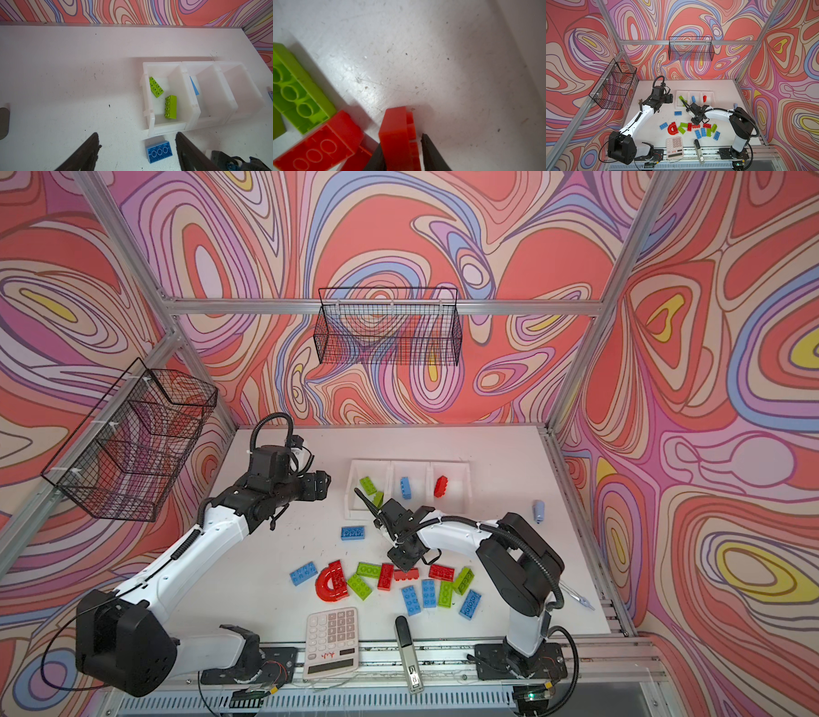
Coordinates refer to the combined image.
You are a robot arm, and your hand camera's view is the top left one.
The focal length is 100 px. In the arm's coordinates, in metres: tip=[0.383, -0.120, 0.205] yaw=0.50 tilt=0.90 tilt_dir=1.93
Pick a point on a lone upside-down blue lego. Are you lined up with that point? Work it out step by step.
Lone upside-down blue lego: at (159, 151)
Where the gripper would land if it went straight down: (124, 133)
Error right in the picture ≈ 0.092 m
Error up in the picture ≈ -0.041 m
Picture right, in the arm's axes = (cos(yaw), sin(yaw)) = (cos(0.50), sin(0.50)) = (0.878, 0.479)
Picture up, in the arm's axes = (-sin(yaw), cos(yaw)) = (-0.479, 0.878)
Move = error right × picture right + error up × picture up = 0.092 × (0.878, 0.479) + (-0.041) × (-0.479, 0.878) = (0.100, 0.008) m
New position = tip + move = (0.383, -0.120) + (0.100, 0.008) = (0.483, -0.112) m
Length of the move = √(0.100² + 0.008²) = 0.100 m
Lined up (within 0.02 m)? 0.100 ≥ 0.02, so no
